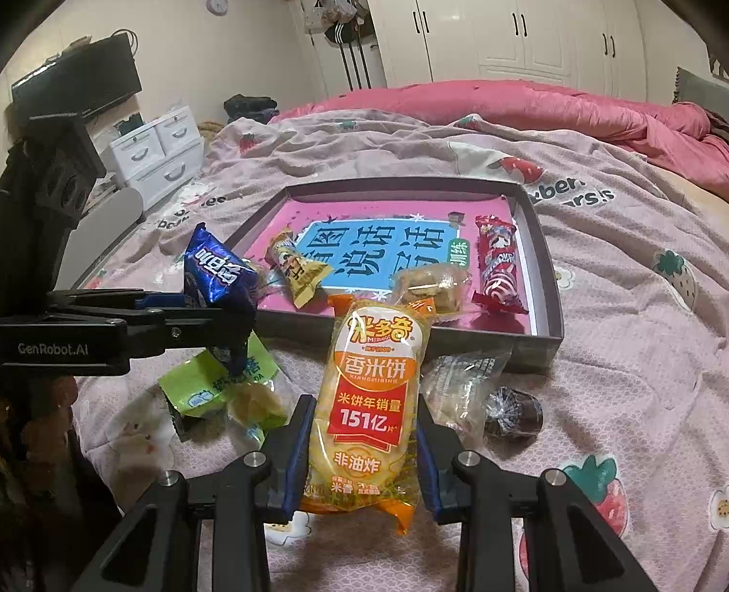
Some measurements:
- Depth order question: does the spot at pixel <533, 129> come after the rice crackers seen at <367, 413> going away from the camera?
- yes
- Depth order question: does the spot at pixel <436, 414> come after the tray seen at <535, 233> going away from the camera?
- no
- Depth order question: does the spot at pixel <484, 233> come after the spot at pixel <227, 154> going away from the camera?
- no
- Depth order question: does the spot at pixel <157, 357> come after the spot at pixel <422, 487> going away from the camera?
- yes
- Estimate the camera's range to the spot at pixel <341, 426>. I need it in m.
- 0.094 m
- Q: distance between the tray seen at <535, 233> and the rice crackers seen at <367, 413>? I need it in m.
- 0.219 m
